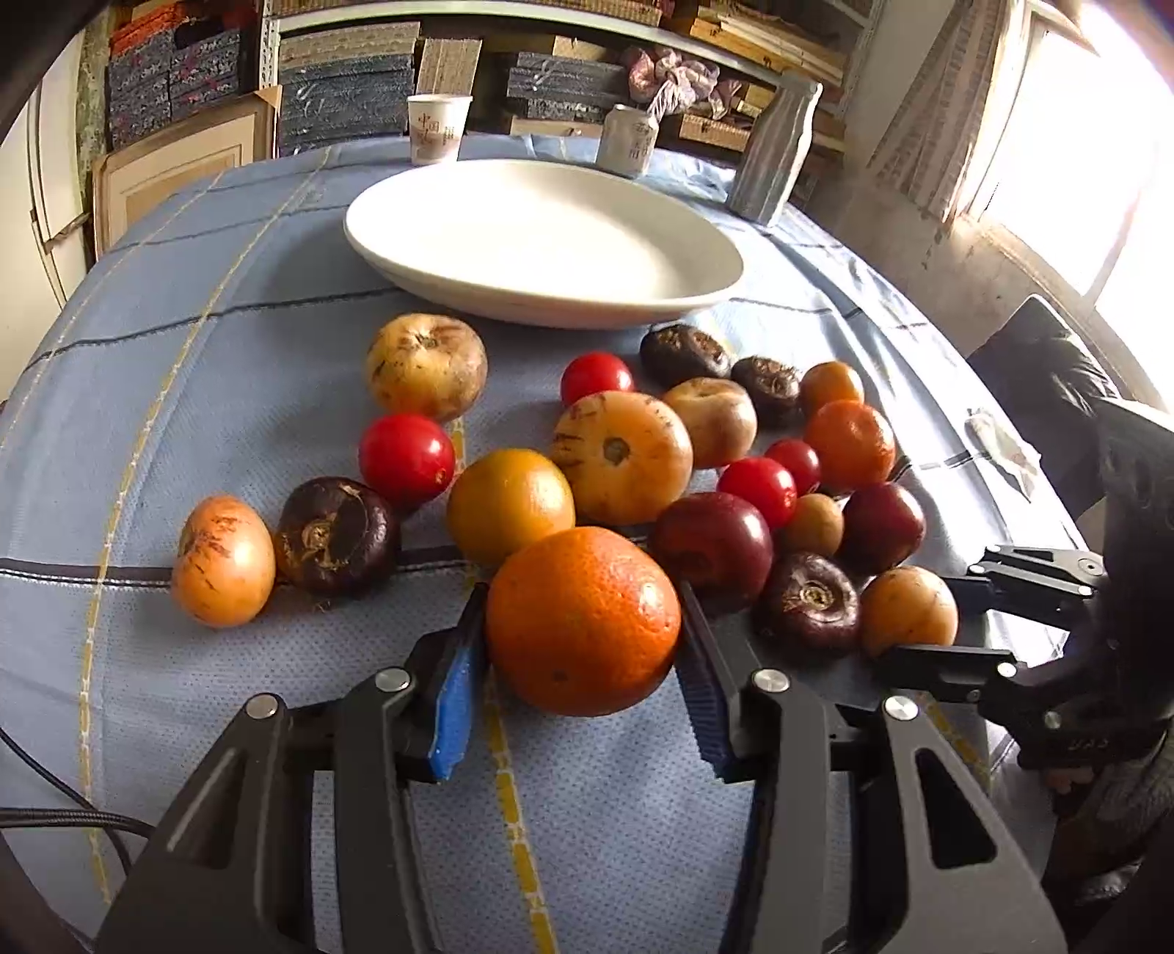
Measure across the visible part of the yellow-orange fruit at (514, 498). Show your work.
Actual span: about 3.7 cm
Opposite edges: (449, 533), (563, 473)
Apparent span = sqrt((563 - 449)^2 + (533 - 473)^2) = 129 px
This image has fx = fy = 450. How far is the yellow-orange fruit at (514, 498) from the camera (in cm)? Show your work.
Distance = focal length * actual span / apparent span = 450 * 3.7 / 129 = 12.9 cm
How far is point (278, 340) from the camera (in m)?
0.184
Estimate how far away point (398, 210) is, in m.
0.248
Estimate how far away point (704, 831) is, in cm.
9.4
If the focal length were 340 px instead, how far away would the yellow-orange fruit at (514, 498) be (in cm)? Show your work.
Distance = focal length * actual span / apparent span = 340 * 3.7 / 129 = 9.8 cm
